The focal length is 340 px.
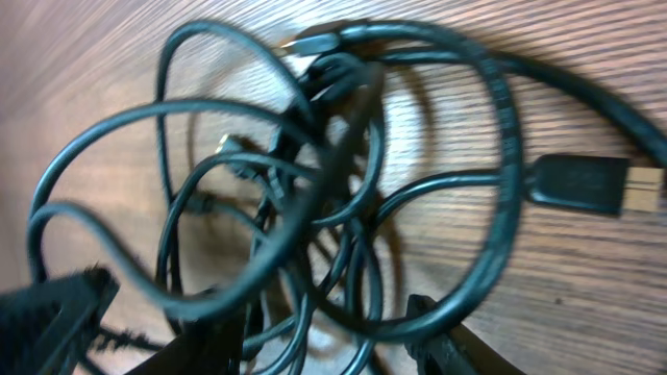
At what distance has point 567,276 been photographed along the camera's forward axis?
0.10m

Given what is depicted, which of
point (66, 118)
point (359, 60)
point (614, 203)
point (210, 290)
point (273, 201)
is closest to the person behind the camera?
point (614, 203)

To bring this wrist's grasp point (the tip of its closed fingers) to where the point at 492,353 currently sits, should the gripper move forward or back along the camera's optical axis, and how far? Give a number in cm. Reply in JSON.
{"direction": "back", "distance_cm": 3.3}

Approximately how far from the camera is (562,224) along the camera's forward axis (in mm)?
101

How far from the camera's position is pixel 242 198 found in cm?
18.6

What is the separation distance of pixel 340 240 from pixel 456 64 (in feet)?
0.26

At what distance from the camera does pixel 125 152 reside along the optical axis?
259 mm

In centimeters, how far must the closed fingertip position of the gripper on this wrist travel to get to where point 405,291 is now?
5.2

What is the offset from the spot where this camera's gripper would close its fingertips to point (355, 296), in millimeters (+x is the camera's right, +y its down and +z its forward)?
(11, 11, 45)

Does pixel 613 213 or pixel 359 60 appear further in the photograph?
pixel 359 60

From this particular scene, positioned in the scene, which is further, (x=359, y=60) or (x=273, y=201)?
(x=273, y=201)

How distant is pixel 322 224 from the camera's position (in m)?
0.13

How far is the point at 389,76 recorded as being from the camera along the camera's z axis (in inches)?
4.92

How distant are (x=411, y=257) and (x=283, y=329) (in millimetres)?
78

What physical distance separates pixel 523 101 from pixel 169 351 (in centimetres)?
11.2

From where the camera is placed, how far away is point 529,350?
11.2 centimetres

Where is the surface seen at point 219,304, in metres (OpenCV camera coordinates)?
(-0.026, 0.028, 0.080)

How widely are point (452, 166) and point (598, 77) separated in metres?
0.05

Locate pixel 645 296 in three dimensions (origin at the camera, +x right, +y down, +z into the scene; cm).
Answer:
(8.7, 3.0, 9.2)

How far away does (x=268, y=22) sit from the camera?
154 mm

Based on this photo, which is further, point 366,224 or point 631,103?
point 366,224

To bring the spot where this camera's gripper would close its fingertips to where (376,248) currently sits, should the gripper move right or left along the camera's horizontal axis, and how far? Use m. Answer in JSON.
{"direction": "right", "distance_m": 0.019}

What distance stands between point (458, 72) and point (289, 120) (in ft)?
0.21

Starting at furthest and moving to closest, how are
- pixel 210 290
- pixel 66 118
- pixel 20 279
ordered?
pixel 20 279 → pixel 66 118 → pixel 210 290

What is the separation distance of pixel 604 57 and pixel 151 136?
0.795 ft

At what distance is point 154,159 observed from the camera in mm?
234

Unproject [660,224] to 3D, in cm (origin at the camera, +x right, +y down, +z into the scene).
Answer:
(8.7, 1.0, 8.8)
